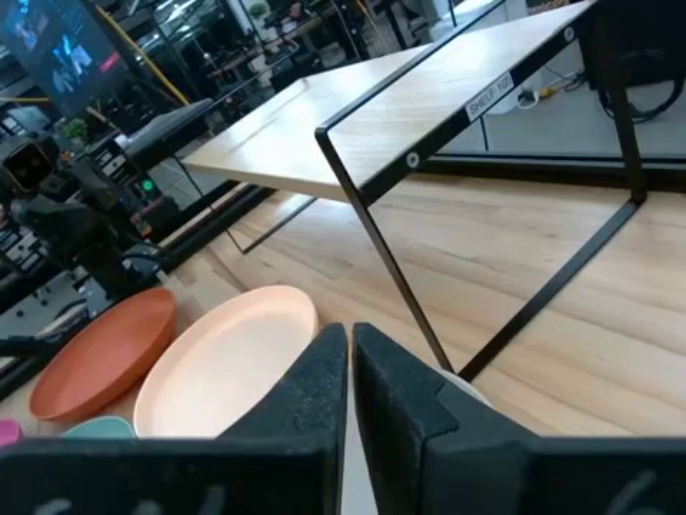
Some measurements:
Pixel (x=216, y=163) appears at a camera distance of four hundred twenty-seven millimetres.
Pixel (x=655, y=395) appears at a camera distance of two hundred thirty-eight millimetres.
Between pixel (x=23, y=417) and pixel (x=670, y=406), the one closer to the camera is pixel (x=670, y=406).
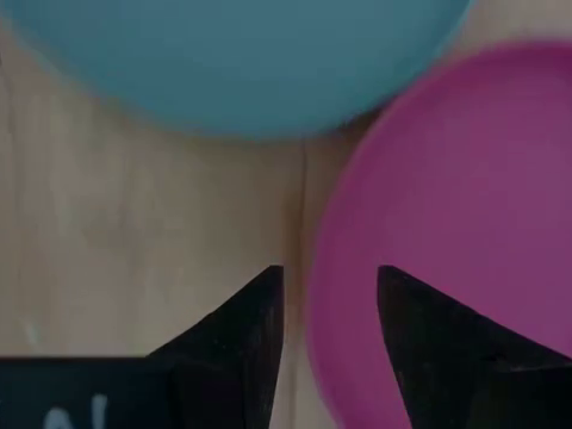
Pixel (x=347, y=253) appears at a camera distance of one hundred fifty-three millimetres.
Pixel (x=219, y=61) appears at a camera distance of one hundred thirty-six millimetres.
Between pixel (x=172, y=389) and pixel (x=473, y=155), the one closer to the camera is pixel (x=172, y=389).
